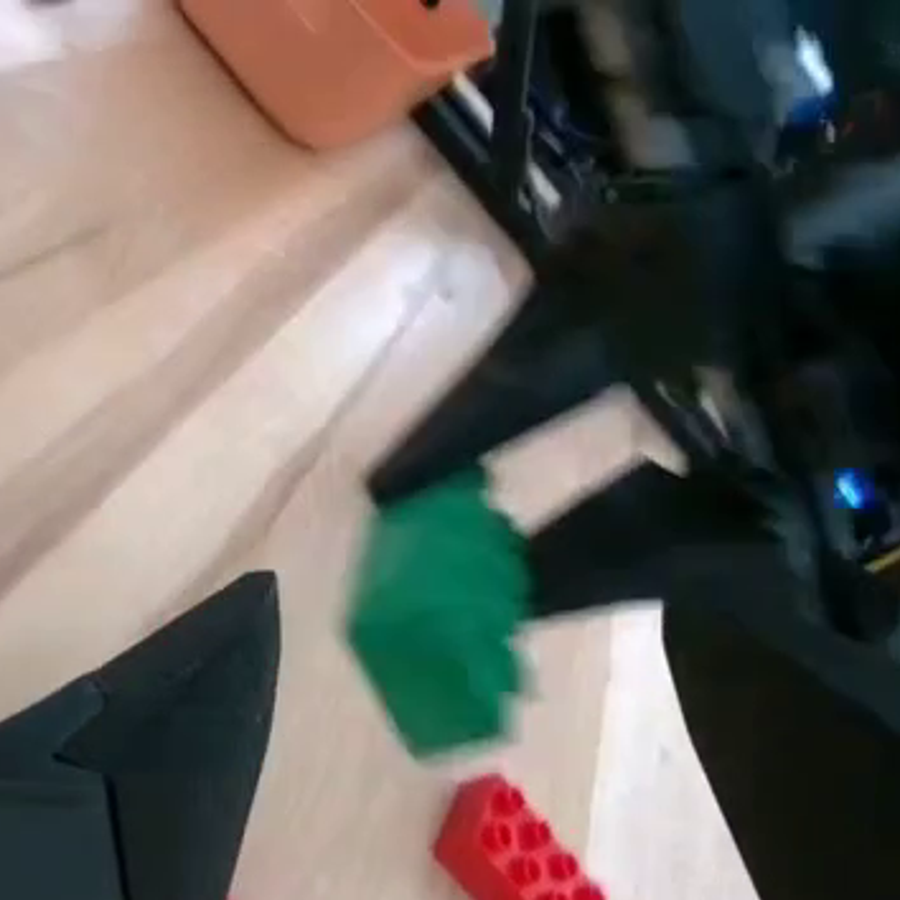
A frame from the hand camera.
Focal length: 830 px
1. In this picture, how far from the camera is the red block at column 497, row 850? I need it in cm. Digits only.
27.1
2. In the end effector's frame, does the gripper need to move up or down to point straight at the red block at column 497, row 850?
down
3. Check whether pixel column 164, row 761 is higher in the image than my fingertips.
no
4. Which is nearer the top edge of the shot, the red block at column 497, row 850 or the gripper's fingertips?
the gripper's fingertips
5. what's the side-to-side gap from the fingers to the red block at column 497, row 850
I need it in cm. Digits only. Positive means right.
+2.4
